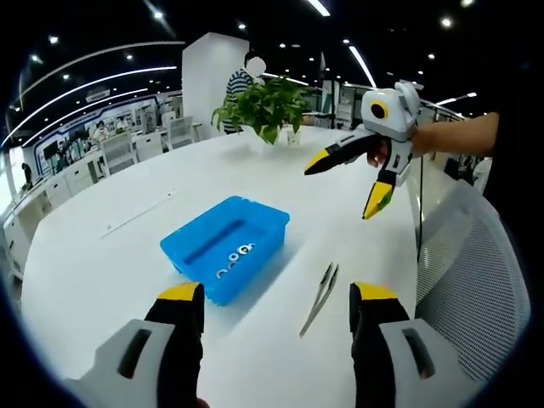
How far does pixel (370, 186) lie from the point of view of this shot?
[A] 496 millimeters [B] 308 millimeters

[A]

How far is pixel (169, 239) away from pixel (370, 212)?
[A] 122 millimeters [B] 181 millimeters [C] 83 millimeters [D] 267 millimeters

[D]

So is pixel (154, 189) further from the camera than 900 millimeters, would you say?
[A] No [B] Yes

[A]

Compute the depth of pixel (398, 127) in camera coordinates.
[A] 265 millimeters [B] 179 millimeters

[B]

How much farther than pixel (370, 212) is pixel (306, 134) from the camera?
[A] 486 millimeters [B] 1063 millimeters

[B]

